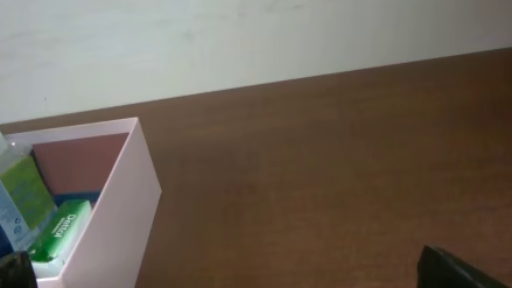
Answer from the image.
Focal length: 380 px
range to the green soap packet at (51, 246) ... 233 mm.
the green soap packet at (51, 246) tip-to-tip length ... 53 mm.
